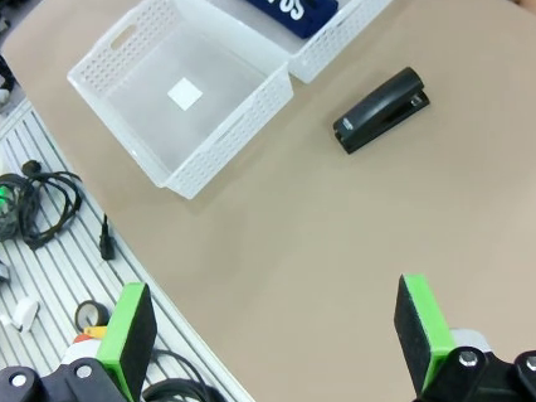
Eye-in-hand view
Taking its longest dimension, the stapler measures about 5 inches.
